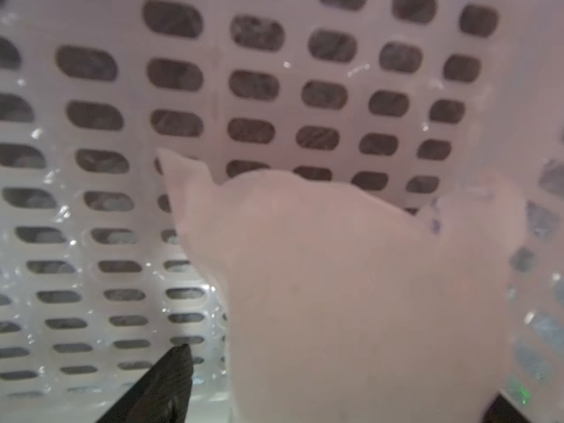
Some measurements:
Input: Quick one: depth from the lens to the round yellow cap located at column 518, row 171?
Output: No round yellow cap in view, so I can't say.
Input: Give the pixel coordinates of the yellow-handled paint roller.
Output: I don't see a yellow-handled paint roller.
